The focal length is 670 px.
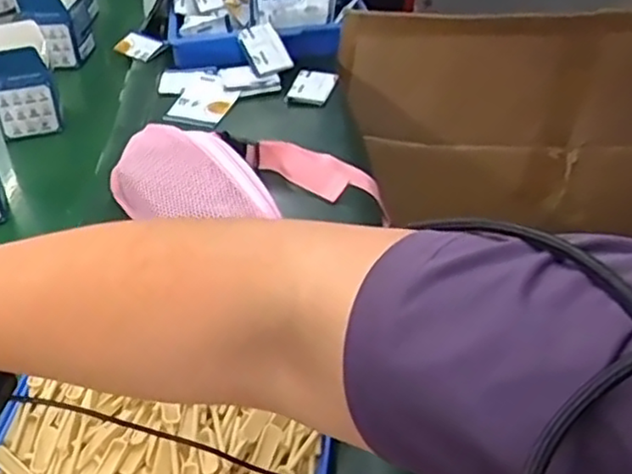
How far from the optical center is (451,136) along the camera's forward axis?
1077 mm

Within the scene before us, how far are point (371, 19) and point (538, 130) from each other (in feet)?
0.985

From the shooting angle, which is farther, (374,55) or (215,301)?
(374,55)

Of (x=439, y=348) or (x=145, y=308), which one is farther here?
(x=145, y=308)

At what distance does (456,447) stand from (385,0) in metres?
1.697

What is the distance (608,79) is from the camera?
102.3 cm

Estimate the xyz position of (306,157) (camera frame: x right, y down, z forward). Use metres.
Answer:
(-0.016, -0.087, 0.772)

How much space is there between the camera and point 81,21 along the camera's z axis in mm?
995

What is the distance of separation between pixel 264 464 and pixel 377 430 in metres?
0.181

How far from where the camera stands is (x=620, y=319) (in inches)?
9.27

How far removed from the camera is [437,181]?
1103mm

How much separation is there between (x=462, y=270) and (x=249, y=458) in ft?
0.765

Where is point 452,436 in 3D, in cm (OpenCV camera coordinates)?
(4.7, 7.2, 25.3)

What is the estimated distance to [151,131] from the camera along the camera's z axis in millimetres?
742

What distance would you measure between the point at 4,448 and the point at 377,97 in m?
0.761

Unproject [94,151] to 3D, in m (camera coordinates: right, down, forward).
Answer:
(-0.304, -0.119, 0.888)

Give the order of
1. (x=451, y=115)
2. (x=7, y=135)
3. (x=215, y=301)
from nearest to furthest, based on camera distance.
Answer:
(x=215, y=301) → (x=7, y=135) → (x=451, y=115)

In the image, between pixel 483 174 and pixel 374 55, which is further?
pixel 483 174

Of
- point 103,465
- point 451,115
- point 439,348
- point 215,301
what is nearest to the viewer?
point 439,348

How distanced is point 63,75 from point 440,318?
2.972 ft

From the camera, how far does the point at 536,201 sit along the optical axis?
3.647ft

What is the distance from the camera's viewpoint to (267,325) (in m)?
0.290

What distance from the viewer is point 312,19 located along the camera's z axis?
0.969 meters
